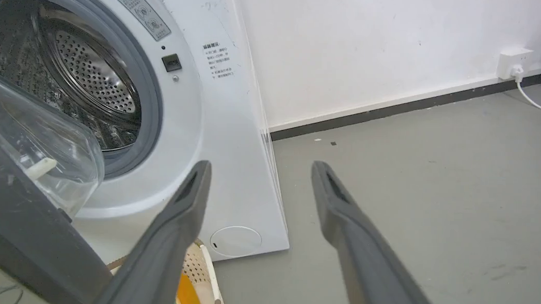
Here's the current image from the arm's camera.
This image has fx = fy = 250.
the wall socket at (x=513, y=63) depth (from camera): 880 mm
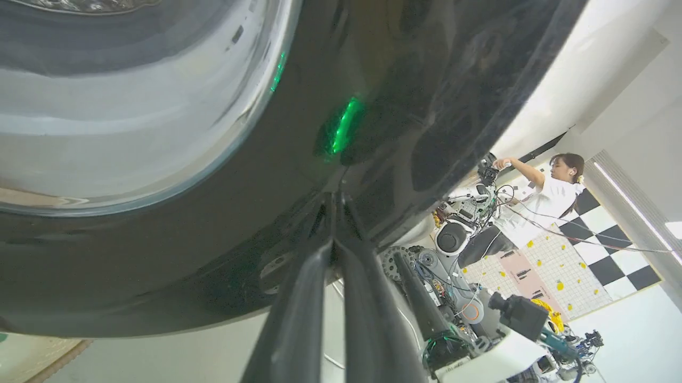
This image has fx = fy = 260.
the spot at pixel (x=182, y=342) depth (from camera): 515 mm
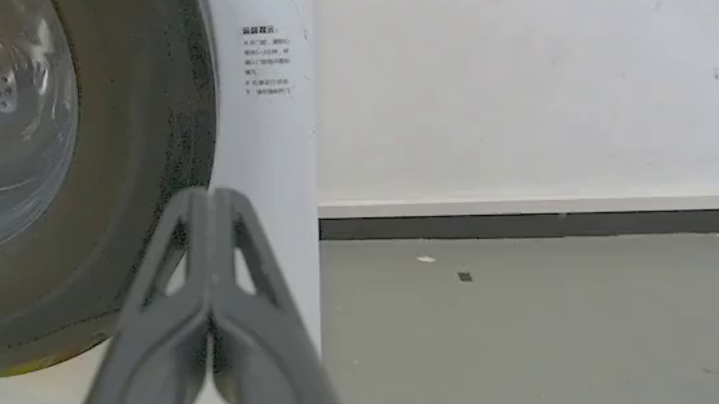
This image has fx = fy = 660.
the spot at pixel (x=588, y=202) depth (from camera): 1096 mm
